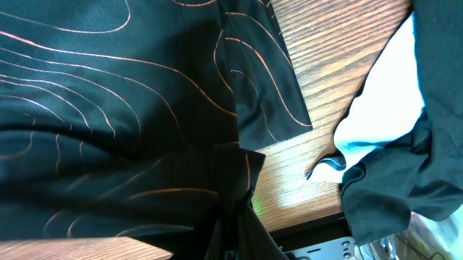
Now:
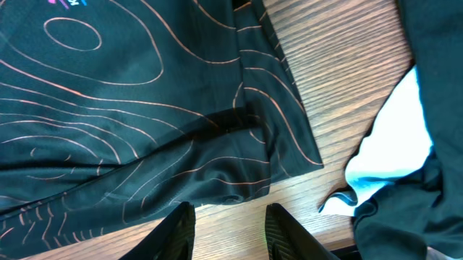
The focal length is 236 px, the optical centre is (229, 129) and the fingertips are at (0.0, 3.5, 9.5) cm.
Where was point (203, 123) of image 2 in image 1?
[181, 83]
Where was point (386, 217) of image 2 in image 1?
[373, 182]
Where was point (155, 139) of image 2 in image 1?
[129, 103]
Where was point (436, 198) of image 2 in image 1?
[423, 162]
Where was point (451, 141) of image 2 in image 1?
[444, 100]
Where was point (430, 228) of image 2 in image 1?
[415, 192]
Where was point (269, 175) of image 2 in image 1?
[255, 139]
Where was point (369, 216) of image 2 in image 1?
[356, 181]
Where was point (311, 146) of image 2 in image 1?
[299, 106]
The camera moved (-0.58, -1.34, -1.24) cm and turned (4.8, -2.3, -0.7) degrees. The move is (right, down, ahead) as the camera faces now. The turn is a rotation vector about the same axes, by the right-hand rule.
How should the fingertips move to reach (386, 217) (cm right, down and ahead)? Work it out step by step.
Match in image 1: (373, 182)
Lens distortion: small
Without the rotation = (373, 182) rotated by (-4.8, 2.3, 0.7) degrees = (389, 207)
Disparity in y = 207 - 217 = -10 px
Pixels from centre = 207 - 129 = 78 px
Depth = (focal length * move down - pixels from centre * move ahead) / disparity = (236 * (-1.34) - 78 * (-1.24)) / (-10) = (-316.24 - (-96.72)) / (-10) = -219.52 / (-10) = 22.0 cm
Right of the camera ~ 14.9 cm
Down from the camera ~ 8.4 cm
From the fingertips = (right, down, depth) - fingertips = (14.9, 8.4, 22.0) - (0.0, 3.5, 9.5) = (14.9, 4.9, 12.5) cm
Is that point where the fingertips would close? no
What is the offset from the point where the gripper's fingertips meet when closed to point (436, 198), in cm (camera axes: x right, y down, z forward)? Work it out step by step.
Match in image 1: (423, 162)
Lens distortion: small, but there's too little parallax to triangulate reliably
Depth by eye ~ 20.1 cm
Right of the camera ~ 17.9 cm
Down from the camera ~ 6.1 cm
From the fingertips = (right, down, depth) - fingertips = (17.9, 6.1, 20.1) - (0.0, 3.5, 9.5) = (17.9, 2.6, 10.6) cm
Is that point where the fingertips would close? no
